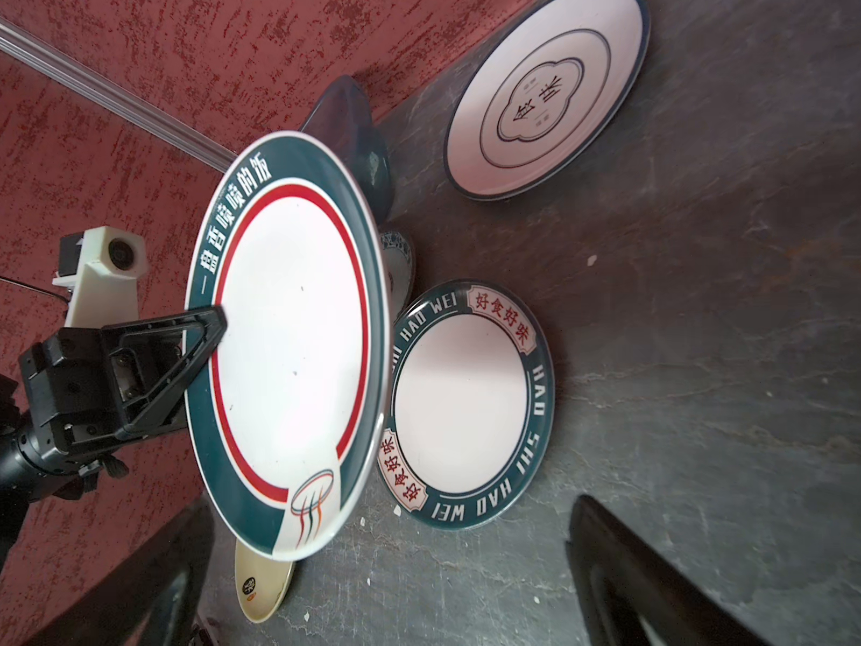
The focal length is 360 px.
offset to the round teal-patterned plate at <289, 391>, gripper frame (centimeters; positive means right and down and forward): (-4.5, 2.4, 8.1)
